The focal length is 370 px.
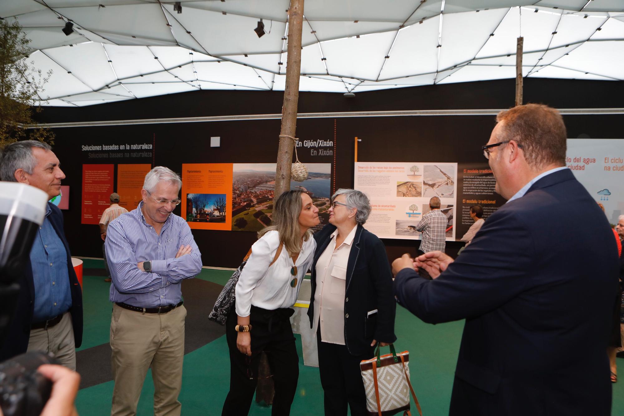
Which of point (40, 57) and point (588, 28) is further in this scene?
point (40, 57)

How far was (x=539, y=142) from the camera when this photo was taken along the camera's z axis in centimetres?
128

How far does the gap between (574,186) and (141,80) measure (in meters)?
9.05

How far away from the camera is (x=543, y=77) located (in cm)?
765

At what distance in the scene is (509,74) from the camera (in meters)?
7.51

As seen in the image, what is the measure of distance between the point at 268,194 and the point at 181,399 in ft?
18.5

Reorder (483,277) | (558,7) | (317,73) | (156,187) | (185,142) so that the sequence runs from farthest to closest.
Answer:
(185,142) > (317,73) > (558,7) > (156,187) > (483,277)

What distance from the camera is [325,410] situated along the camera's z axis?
8.23 feet

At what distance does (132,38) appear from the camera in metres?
6.59

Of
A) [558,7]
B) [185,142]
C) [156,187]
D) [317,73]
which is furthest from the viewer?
[185,142]

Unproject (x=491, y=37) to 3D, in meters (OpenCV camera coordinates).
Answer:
(3.01, -2.85, 6.16)

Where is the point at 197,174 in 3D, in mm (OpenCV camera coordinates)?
(-2761, -808, 8914)

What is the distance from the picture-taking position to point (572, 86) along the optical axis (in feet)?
24.7

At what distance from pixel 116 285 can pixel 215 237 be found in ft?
22.0

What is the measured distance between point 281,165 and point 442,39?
4277 millimetres

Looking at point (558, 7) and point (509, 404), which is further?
point (558, 7)

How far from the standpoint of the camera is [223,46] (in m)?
6.61

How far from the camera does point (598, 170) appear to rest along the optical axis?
7.14 meters

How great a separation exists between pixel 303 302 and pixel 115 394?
2110 mm

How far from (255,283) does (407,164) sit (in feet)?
20.1

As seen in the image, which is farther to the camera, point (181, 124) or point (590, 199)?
point (181, 124)

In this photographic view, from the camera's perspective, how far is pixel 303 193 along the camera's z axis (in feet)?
8.59

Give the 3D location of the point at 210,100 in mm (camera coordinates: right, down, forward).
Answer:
(-2502, -2644, 9070)
